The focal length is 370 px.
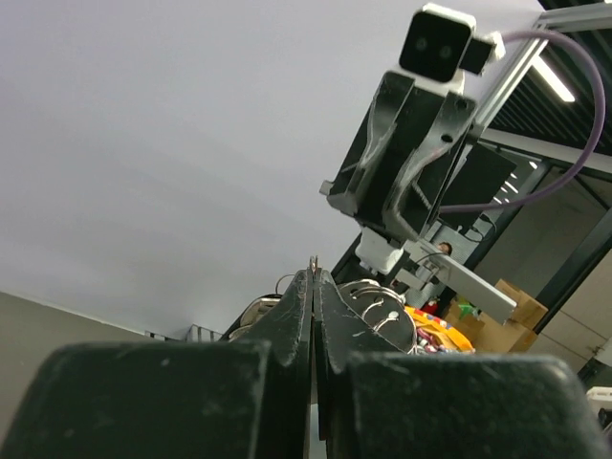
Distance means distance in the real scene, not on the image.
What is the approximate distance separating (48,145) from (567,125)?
4.66 m

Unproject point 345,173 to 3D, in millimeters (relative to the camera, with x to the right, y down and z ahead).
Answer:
(23, -37, 247)

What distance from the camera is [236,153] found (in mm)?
686

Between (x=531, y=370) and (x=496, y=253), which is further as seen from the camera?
(x=496, y=253)

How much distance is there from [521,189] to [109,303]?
4782mm

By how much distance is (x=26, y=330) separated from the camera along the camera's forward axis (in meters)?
0.56

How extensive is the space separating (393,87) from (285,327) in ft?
0.69

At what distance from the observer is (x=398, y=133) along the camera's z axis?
0.835ft

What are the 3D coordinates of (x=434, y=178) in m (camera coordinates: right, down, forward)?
(0.081, -0.034, 0.244)

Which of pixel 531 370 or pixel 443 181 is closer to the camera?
pixel 531 370

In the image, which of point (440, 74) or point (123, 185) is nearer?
point (440, 74)

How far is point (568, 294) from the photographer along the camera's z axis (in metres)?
3.76

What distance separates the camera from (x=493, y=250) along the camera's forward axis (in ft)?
14.89

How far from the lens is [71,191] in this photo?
629 mm

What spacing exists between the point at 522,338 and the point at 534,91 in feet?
8.18

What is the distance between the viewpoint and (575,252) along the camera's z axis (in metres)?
3.80

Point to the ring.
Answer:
(313, 261)

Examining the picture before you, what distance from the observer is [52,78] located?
1.845 ft
